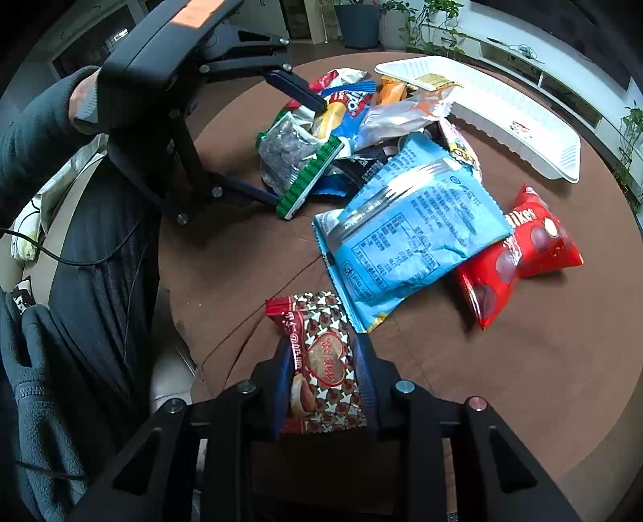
1. Depth reading at the white tray seen at [502, 112]?
About 23.1 centimetres.
2. Find the depth of the spot at [506, 329].
12.0 centimetres or so.
3. Range to the red star-patterned biscuit packet seen at [321, 361]?
About 11.9 centimetres from the camera.
4. quick check: the large light-blue bag seen at [406, 233] or the spot at [249, 119] closer to cam?
The large light-blue bag seen at [406, 233] is nearer the lens.
5. So how far away from us is the spot at [366, 264] in this picture?
The depth is 12.6 centimetres.
